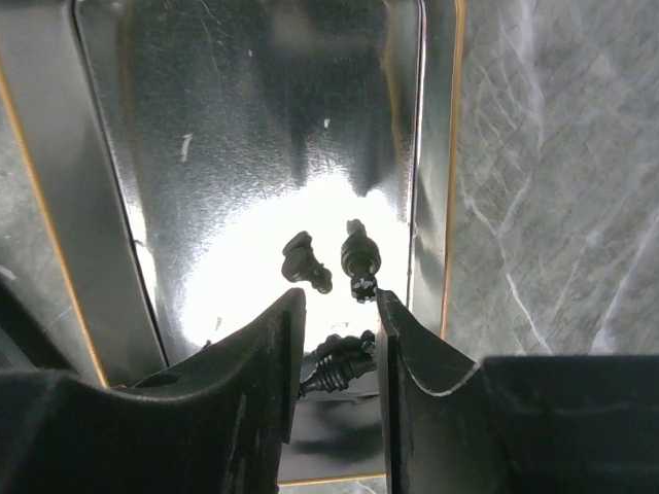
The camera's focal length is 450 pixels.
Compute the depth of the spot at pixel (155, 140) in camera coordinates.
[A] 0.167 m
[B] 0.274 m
A

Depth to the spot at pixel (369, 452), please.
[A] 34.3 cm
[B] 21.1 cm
B

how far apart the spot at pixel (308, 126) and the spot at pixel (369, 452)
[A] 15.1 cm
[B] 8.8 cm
A

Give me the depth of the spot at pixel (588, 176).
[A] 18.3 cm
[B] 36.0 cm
A

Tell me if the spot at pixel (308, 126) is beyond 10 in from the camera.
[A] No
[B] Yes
A

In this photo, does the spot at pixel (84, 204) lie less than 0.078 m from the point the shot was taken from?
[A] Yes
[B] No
B

